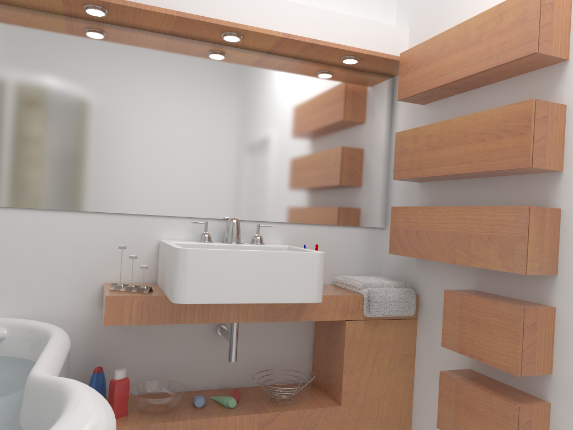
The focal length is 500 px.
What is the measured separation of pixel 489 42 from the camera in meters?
1.98

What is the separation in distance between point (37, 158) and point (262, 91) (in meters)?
1.13

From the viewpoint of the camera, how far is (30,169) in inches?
87.3

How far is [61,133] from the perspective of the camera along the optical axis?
2.26 meters

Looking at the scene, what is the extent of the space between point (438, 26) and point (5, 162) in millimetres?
2176

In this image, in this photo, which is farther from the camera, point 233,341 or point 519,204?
point 233,341

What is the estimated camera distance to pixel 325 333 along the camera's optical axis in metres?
2.61

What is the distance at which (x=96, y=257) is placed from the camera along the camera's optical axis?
7.65ft

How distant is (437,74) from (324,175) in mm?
799

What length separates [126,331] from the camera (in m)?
2.39

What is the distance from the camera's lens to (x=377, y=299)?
243cm

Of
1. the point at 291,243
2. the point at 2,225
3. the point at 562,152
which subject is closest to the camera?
the point at 562,152

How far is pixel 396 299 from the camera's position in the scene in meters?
2.47

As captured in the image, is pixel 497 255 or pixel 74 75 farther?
pixel 74 75

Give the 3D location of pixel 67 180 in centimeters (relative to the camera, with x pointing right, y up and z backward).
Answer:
(-100, 16, -227)

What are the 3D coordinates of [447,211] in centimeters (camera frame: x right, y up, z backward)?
(70, 2, -215)

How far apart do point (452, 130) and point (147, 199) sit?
1.45m

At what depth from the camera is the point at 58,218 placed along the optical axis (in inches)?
89.4

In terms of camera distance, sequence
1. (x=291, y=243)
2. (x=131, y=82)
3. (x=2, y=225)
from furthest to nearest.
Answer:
(x=291, y=243) > (x=131, y=82) > (x=2, y=225)

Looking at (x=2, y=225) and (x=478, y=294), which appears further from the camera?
(x=2, y=225)

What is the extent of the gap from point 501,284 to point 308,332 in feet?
3.56

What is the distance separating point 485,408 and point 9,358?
190 centimetres

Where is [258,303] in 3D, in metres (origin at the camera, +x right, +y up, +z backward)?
(-0.12, -0.36, -2.05)
